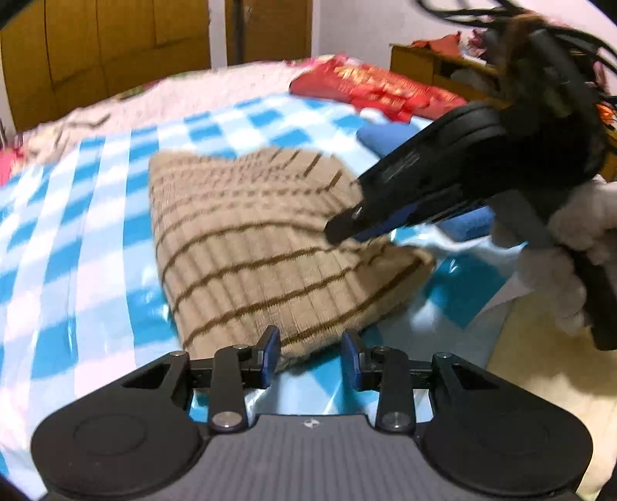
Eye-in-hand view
How far from the camera would you say point (x=374, y=355) is? The estimated depth of point (x=374, y=355) from the camera is 4.0 in.
From where this photo was taken, how far away is point (x=252, y=194)? Relative to the camera, point (x=252, y=194) sits at a depth of 8.4 in.
Calculate the distance from point (x=169, y=470) to point (x=257, y=22). A string stretched from point (x=169, y=470) to point (x=257, y=22) would measure 119.2 in.
